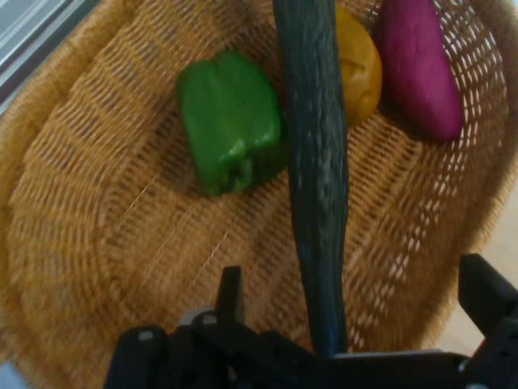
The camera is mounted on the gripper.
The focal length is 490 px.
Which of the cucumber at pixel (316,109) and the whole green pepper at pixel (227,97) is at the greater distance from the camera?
Checking the cucumber at pixel (316,109) against the whole green pepper at pixel (227,97), the farther from the camera turns out to be the whole green pepper.
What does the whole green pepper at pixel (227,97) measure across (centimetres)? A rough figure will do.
The span of the whole green pepper at pixel (227,97) from edge to edge is 6 cm.
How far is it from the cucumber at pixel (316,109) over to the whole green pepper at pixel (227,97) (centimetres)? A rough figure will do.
Straight-line distance, the cucumber at pixel (316,109) to the whole green pepper at pixel (227,97): 6 cm.
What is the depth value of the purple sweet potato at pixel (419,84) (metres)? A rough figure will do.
Measured from the camera, the purple sweet potato at pixel (419,84) is 0.33 m away.
